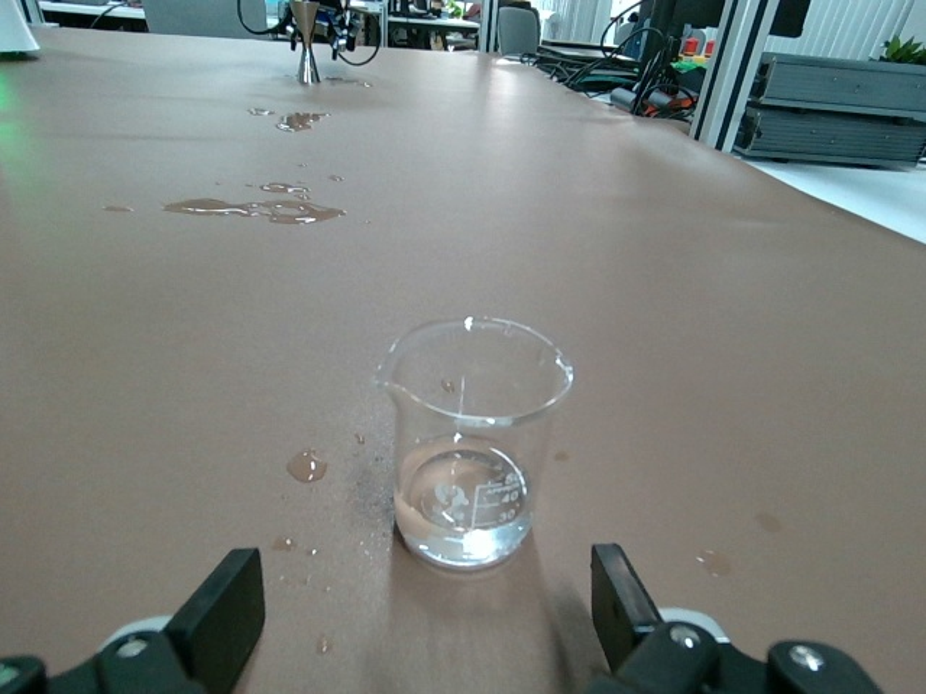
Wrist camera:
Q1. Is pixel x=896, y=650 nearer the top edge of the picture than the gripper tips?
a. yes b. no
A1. b

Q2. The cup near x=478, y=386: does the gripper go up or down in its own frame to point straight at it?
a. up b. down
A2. a

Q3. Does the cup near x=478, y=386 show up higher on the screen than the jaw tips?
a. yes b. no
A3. a

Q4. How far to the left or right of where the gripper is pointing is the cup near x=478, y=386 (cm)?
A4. Right 1.7cm.

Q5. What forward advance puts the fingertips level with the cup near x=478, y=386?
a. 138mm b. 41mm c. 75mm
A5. c

